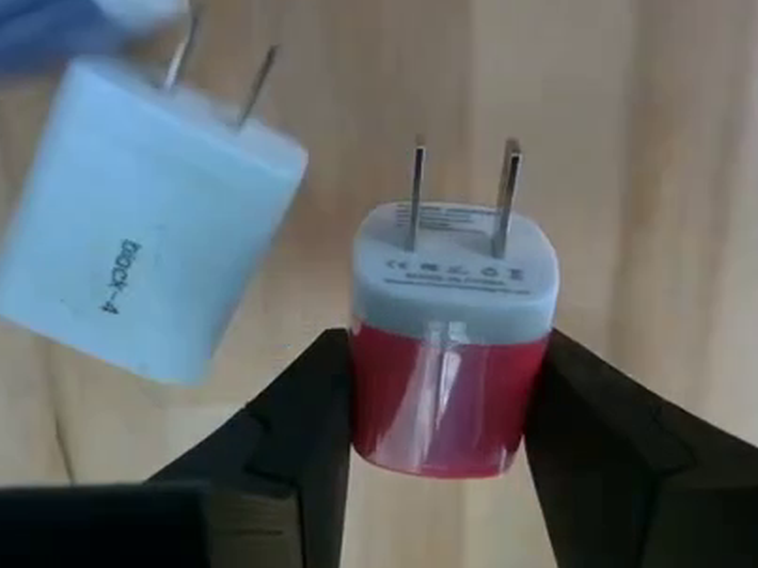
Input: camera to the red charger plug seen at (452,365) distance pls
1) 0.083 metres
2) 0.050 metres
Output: 1
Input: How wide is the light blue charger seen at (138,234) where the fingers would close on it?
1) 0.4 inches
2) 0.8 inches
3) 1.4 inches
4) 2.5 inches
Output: 3
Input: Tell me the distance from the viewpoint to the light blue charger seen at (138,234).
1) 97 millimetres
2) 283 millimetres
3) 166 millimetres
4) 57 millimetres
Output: 1
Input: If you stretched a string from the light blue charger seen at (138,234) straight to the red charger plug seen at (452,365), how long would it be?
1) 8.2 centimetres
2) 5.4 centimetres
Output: 2
